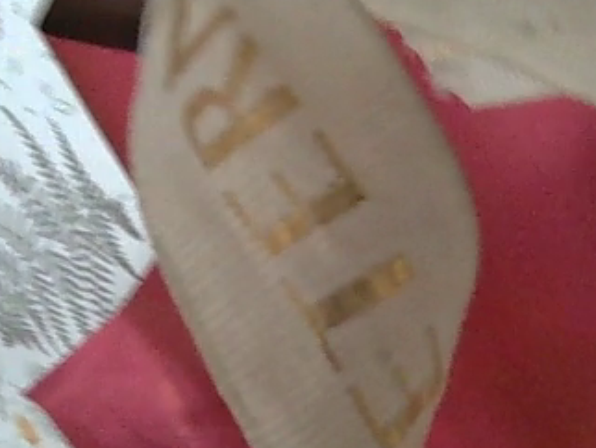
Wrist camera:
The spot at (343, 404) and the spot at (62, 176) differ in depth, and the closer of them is the spot at (343, 404).
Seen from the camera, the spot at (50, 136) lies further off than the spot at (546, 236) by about 6.0 inches.
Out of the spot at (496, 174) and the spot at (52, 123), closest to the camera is the spot at (496, 174).
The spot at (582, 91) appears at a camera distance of 3.5 inches.
